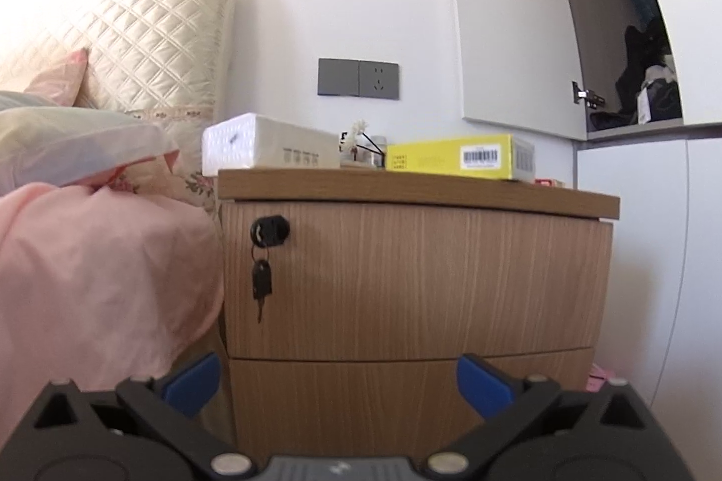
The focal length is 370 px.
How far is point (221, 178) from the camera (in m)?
0.285
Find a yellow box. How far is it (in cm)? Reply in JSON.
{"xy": [501, 155], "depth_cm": 28.7}
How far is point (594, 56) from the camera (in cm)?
68.5
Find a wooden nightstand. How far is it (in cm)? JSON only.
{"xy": [396, 274], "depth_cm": 31.5}
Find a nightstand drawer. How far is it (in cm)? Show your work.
Location: (371, 281)
Opposite edges: (414, 359), (417, 205)
Span in the image = √((417 - 414)² + (359 - 205)²) = 154 px
Real span ≈ 13.9 cm
Depth = focal length × real span / span in the image = 370 × 13.9 / 154 = 33.4 cm
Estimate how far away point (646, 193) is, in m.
0.532
